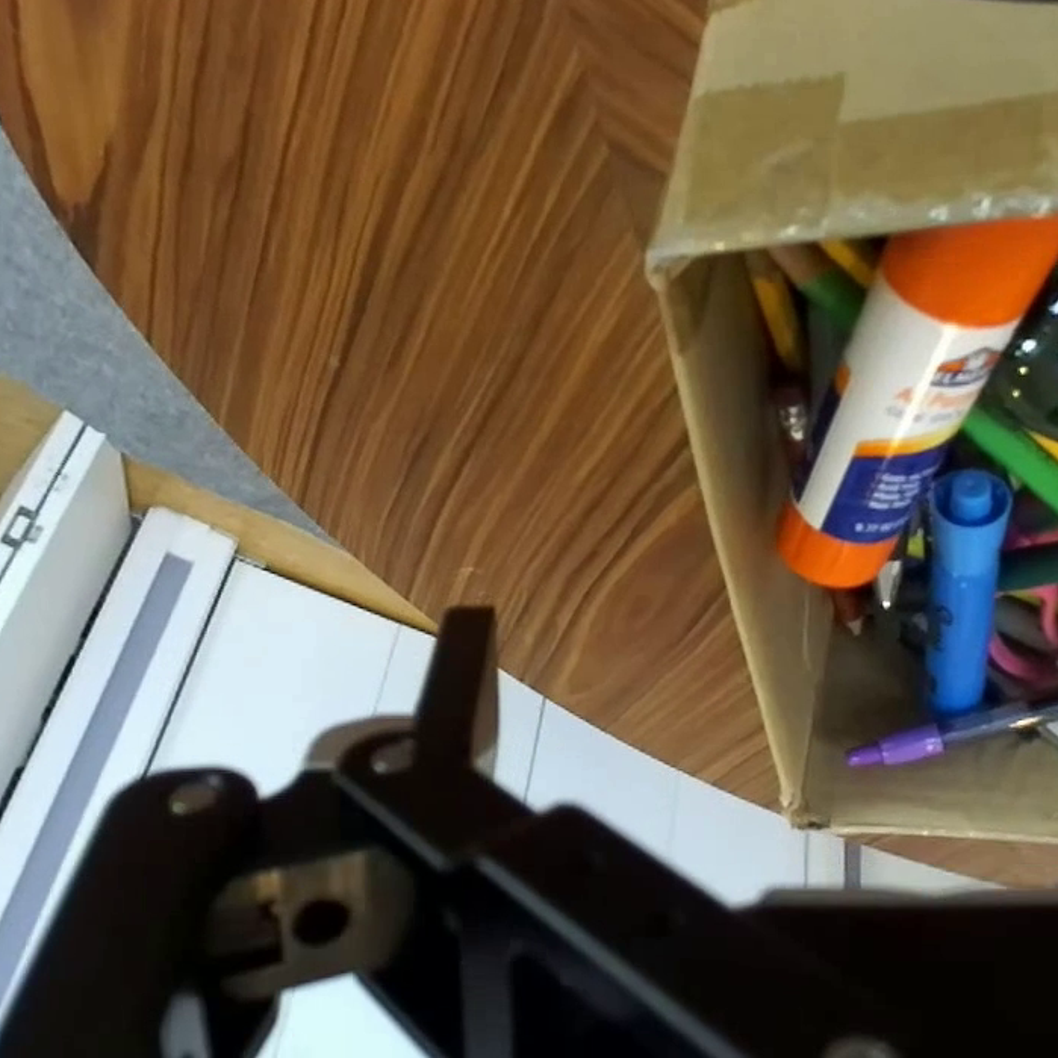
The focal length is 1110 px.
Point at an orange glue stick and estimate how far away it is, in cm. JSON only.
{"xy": [908, 409], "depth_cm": 20.9}
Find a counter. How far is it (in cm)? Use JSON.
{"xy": [356, 273], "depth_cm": 33.2}
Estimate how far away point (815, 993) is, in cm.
7.4
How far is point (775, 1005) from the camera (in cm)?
7.3
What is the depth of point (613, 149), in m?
0.282
